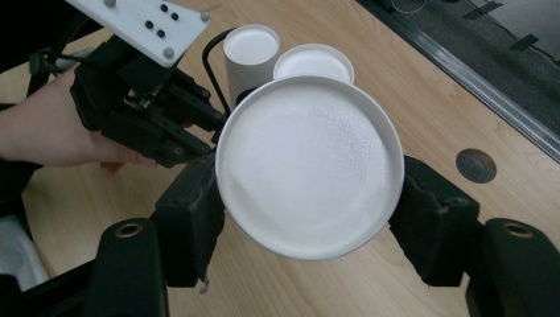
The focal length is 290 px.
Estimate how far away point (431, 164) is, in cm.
37.4
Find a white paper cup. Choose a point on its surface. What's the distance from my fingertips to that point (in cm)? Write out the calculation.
Where the fingertips would meet: pixel (301, 180), depth ≈ 11.2 cm
White paper cup: pixel (313, 60), depth ≈ 23.1 cm
Forward = object depth − fingertip depth = 23.1 − 11.2 = 11.9 cm
Right of the fingertips ≈ 1.9 cm
Down from the fingertips ≈ -8.8 cm
Distance = √(forward² + right² + down²) = √(11.9² + 1.9² + (-8.8)²) = 14.9 cm
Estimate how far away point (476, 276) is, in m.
0.067
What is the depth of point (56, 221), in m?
0.359
